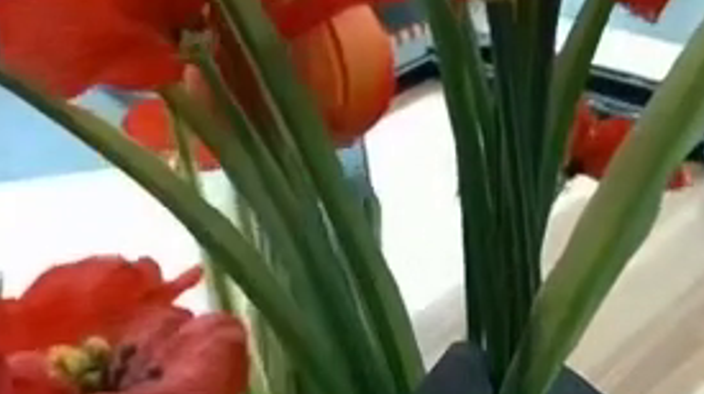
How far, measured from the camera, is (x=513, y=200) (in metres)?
0.099

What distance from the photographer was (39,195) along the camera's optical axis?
404mm

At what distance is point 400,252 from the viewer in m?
0.573

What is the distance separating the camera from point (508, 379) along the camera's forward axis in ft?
0.294

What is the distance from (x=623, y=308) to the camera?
492 millimetres

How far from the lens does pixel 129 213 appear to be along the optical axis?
0.385m

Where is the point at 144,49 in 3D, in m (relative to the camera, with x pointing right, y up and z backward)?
(-0.028, 0.020, -0.117)

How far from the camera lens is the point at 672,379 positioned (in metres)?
0.436

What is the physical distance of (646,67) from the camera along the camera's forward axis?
737 millimetres

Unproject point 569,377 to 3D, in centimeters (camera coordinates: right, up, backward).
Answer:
(2.5, -2.1, -9.2)

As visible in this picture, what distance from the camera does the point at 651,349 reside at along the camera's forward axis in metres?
0.458
